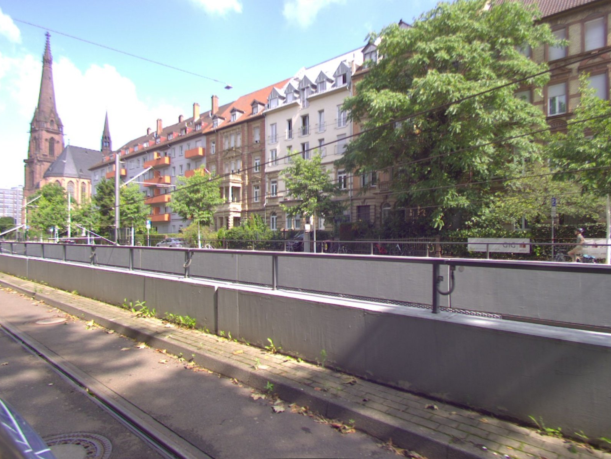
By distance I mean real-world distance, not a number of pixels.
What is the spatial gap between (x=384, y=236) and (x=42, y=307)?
77.3ft

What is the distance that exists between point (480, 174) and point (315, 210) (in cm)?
1074

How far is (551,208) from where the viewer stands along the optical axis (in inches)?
871

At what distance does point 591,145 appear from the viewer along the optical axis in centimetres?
1539

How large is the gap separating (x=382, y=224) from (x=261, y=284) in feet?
47.7

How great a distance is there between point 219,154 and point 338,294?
40942 millimetres

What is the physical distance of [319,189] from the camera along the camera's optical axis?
25.5 m

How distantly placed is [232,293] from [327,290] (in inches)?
227

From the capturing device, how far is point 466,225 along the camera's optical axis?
2477cm

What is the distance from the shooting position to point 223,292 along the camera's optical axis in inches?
717

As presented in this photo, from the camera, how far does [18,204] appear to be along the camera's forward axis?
157 feet

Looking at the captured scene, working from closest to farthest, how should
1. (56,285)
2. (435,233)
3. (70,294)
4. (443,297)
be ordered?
1. (70,294)
2. (56,285)
3. (443,297)
4. (435,233)

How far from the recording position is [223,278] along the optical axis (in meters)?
18.3

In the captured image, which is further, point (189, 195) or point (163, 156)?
point (163, 156)

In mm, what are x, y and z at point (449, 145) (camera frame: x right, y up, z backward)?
(7703, 4367, -20214)

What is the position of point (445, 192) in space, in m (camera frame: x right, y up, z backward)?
(8.49, 2.19, -22.91)

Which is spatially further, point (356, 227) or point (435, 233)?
point (356, 227)

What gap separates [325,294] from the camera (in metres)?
14.0

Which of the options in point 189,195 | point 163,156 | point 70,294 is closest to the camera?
point 70,294

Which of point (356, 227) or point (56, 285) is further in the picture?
point (356, 227)

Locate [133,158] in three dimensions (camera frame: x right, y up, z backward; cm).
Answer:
(-3051, 1224, -6855)

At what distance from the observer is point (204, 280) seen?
63.9 ft

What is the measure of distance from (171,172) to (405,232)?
4433 centimetres
